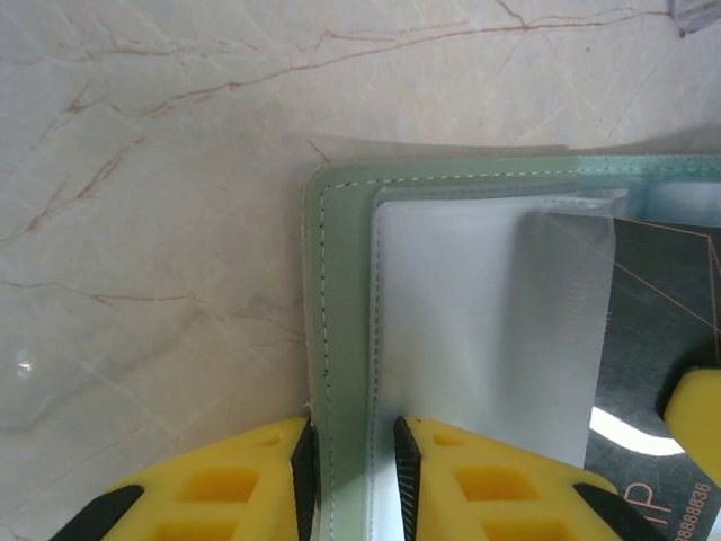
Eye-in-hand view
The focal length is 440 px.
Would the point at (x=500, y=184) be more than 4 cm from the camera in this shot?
Yes.
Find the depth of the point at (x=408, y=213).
Approximately 8.1 cm.
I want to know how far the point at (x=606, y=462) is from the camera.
Close to 10.8 cm.
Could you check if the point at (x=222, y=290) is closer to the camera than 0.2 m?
Yes.
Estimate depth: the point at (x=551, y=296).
I'd estimate 9.5 cm.
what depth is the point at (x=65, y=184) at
Estimated at 6.5 cm.
